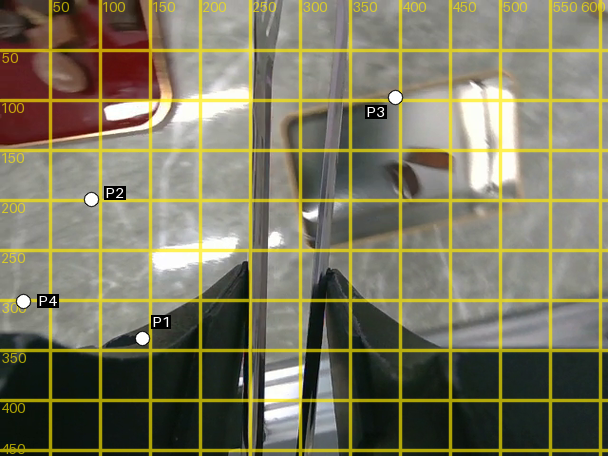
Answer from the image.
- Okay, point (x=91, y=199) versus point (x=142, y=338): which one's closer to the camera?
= point (x=142, y=338)
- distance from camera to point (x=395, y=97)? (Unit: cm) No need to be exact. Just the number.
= 34
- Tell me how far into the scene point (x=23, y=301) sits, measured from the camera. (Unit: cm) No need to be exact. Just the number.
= 36
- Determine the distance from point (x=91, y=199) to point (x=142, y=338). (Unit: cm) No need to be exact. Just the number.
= 31
